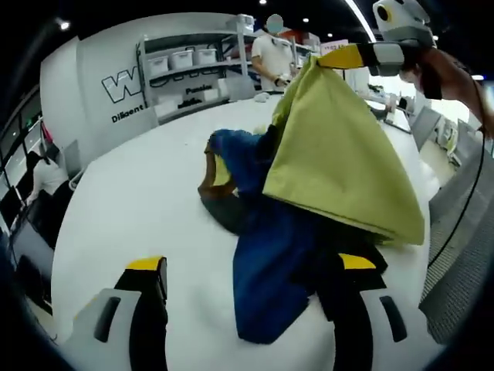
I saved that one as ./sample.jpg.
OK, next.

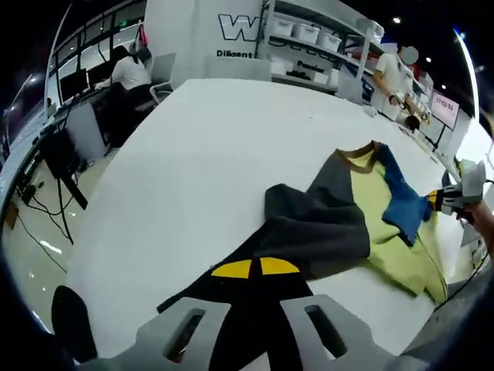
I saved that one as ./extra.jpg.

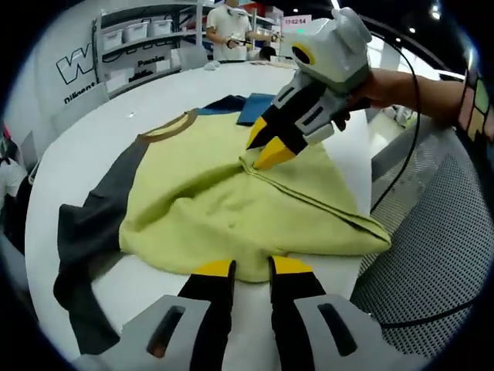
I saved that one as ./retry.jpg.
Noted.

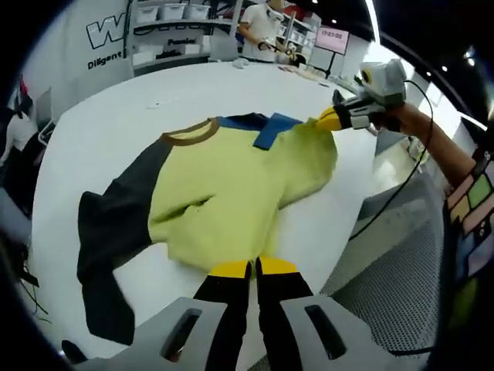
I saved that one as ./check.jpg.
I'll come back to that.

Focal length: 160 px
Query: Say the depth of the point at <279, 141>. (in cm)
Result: 30
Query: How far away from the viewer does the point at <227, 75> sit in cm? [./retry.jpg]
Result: 66
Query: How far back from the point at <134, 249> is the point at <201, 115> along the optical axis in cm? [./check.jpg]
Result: 22
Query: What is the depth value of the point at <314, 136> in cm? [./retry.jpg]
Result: 15
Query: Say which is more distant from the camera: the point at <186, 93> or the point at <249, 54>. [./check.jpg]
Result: point at <249, 54>
